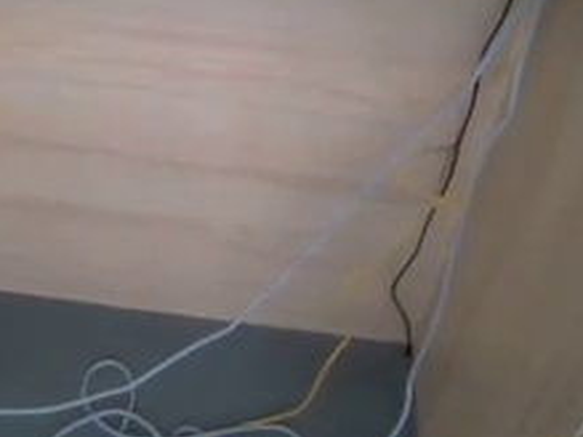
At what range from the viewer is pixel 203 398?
49.54 inches

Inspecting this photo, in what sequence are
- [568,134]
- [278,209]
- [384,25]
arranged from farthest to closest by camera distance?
[278,209]
[384,25]
[568,134]

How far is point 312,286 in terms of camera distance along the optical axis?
1302mm

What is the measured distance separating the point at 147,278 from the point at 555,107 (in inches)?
25.80

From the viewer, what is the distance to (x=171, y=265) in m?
1.280

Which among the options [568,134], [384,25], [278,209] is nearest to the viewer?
[568,134]

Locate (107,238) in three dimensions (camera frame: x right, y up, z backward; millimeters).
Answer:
(-265, -29, -1243)

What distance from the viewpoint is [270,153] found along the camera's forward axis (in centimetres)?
112.9

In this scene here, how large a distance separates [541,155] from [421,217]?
0.299 metres

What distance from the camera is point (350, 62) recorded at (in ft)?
3.390

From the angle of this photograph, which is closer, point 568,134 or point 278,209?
point 568,134

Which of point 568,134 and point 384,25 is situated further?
point 384,25

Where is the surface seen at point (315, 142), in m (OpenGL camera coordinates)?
(0.027, 0.095, -1.113)

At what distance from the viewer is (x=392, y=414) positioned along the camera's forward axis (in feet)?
4.197

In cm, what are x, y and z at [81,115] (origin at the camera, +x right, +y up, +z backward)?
(-26.8, 13.0, -109.4)

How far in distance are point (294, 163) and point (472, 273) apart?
0.258 metres

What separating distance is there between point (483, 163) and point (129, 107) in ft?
1.440

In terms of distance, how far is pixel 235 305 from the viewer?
1338 millimetres

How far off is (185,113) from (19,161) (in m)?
0.243

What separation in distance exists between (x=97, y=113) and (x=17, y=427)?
459 millimetres

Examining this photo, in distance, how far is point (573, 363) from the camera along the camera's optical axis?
31.02 inches

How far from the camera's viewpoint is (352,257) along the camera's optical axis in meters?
1.253

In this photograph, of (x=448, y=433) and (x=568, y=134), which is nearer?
(x=568, y=134)
